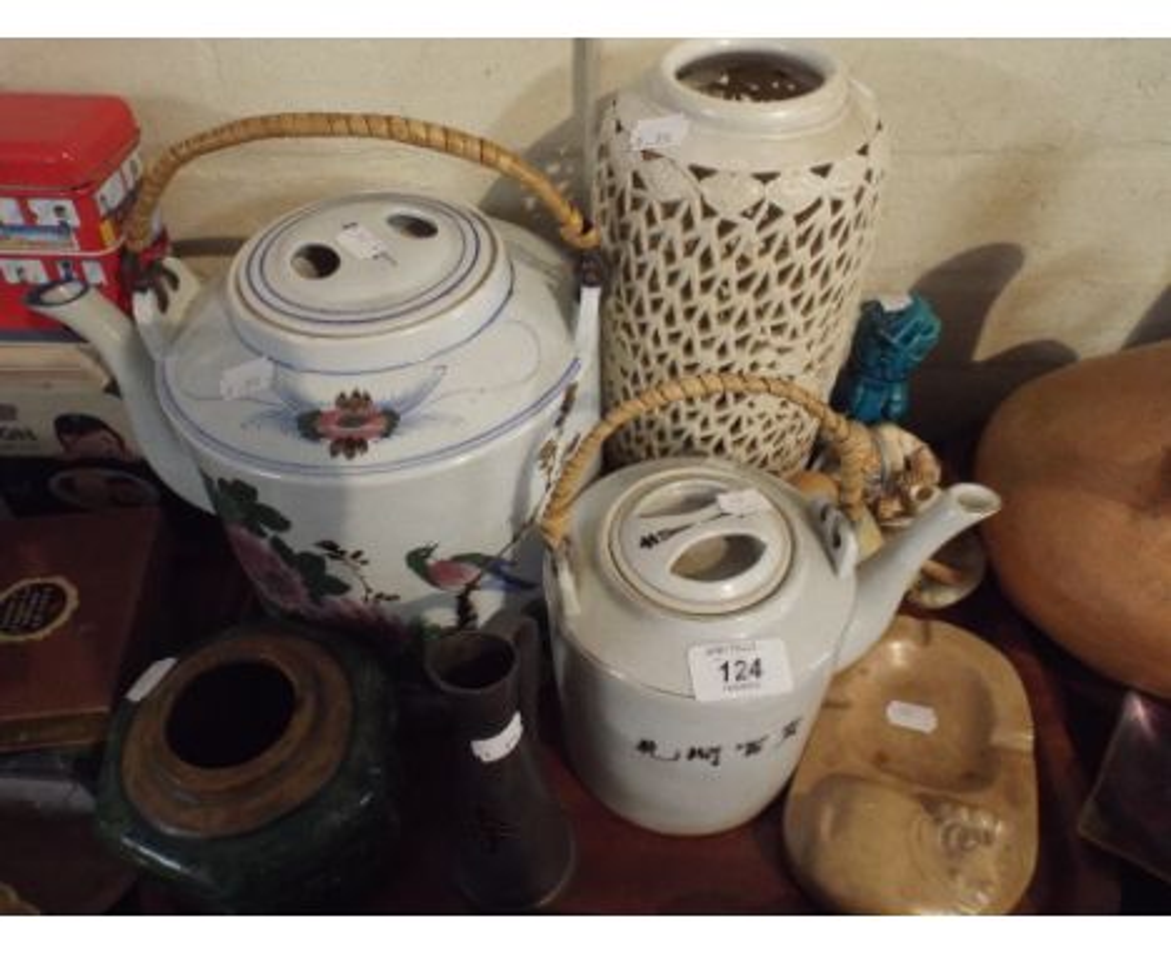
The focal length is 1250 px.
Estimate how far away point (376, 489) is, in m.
0.53
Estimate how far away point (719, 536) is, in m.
0.56
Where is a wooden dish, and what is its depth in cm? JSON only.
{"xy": [919, 782], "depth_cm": 63.7}
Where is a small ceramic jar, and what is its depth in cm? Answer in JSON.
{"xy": [256, 772], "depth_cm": 52.0}
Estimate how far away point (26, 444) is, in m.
0.69
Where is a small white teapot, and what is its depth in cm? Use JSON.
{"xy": [714, 611], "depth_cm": 52.5}
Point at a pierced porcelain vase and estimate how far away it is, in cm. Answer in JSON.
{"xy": [734, 236], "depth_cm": 56.6}
